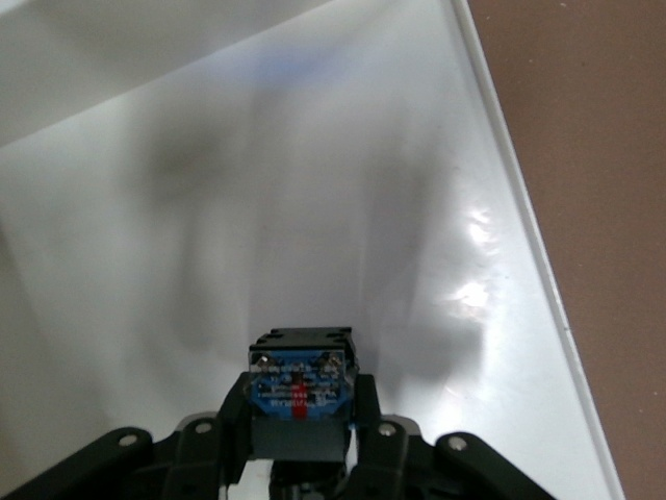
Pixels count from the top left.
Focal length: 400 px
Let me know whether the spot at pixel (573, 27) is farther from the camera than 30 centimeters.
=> no
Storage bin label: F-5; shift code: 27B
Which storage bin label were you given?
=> Bin F-5
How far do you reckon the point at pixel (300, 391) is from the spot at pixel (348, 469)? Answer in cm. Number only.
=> 4.3
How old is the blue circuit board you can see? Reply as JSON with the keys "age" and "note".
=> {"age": null, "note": "I can't tell the board's age from the picture."}
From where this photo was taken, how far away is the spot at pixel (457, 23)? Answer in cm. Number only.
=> 14.3
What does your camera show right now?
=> A black gripper with a blue circuit board at its centre is seen against a shiny white surface, with a plain brown surface to the right.
